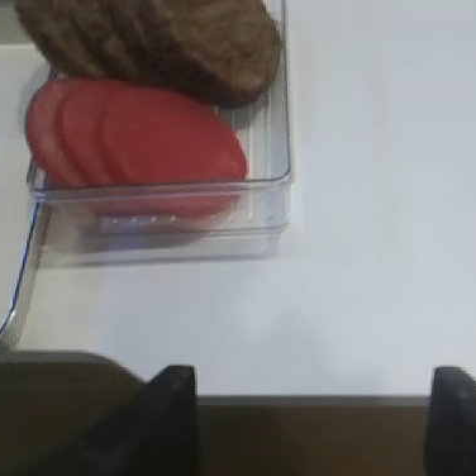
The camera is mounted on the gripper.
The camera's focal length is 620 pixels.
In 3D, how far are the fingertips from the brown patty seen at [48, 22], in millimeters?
304 mm
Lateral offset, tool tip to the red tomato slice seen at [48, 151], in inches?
left by 5.2 in
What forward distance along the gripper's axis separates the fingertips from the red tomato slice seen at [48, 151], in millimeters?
214 mm
